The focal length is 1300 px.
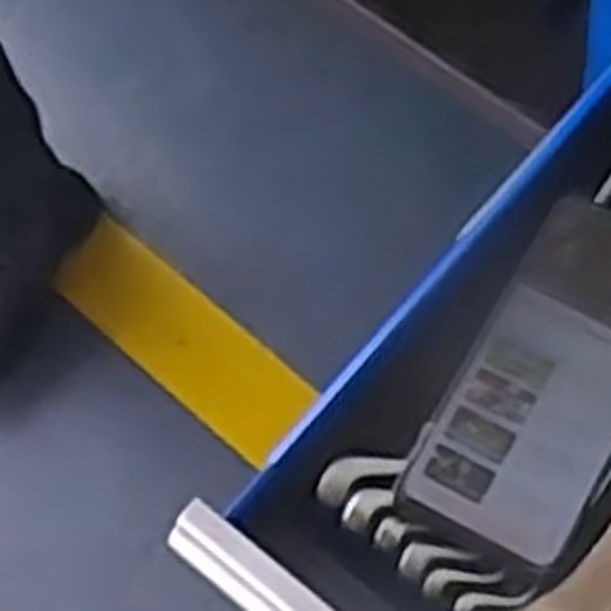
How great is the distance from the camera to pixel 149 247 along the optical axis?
1542mm

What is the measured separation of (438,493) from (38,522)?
38.24 inches

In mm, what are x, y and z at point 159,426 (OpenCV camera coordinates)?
(-158, 133, 1438)

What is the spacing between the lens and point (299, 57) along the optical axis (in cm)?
159.5

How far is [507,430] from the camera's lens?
54.4 cm

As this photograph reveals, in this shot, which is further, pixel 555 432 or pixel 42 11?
pixel 42 11

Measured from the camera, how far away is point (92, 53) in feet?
5.431

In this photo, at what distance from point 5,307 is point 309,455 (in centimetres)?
95.0

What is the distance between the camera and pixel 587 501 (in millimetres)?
528

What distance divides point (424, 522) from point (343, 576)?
41mm

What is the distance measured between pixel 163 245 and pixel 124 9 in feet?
1.029

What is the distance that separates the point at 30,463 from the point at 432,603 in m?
0.990

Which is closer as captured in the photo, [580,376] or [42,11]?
[580,376]

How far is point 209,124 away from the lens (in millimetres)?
1595

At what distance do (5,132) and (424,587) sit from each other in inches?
37.35

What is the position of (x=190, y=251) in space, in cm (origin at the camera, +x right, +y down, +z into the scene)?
(-13.5, -6.3, 157.8)

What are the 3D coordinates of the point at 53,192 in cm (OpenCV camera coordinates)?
(-26.8, -11.9, 144.1)

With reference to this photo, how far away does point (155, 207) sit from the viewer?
5.200 ft

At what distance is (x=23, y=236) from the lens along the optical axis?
1432 mm

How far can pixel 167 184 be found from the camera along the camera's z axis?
5.211 ft
